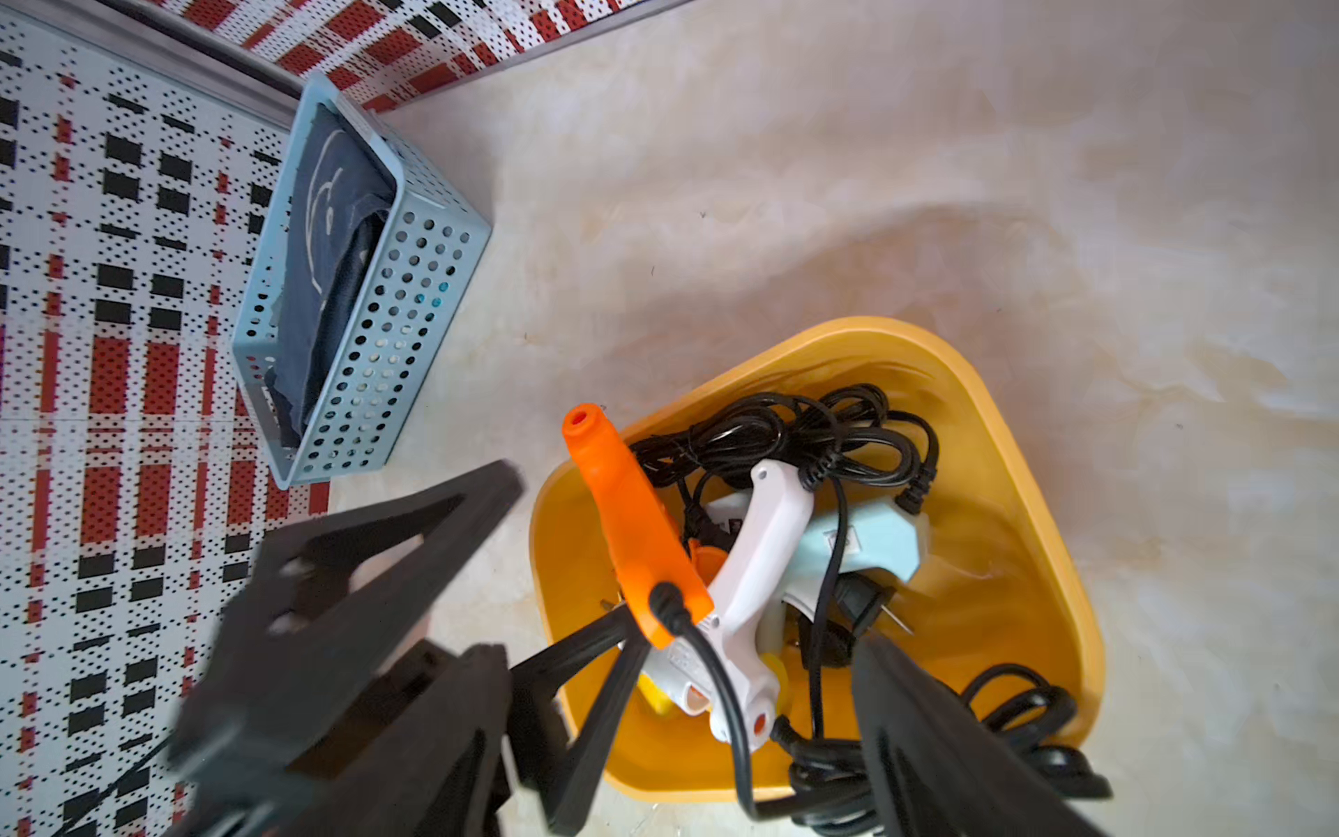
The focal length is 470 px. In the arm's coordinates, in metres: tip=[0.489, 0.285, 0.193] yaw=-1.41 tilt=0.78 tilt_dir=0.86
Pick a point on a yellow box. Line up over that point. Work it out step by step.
Yellow box: pixel (992, 602)
Spot straight below the gripper: (832, 568)
Offset right in the picture ≈ 0.058 m
Offset up in the picture ≈ -0.015 m
Picture right, in the arm's axes = (cos(yaw), sin(yaw)) = (cos(-1.41), sin(-1.41)) = (0.160, -0.987)
Picture up, in the arm's axes = (-sin(yaw), cos(yaw)) = (0.987, 0.160)
Move = offset right × picture right + offset up × picture up = 0.058 × (0.160, -0.987) + (-0.015) × (0.987, 0.160) = (-0.006, -0.060) m
New position = tip + move = (0.489, 0.285) + (-0.006, -0.060) = (0.483, 0.225) m
Distance to move = √((-0.006)² + (-0.060)²) = 0.060 m
Lined up already (within 0.02 m)? 0.060 ≥ 0.02, so no
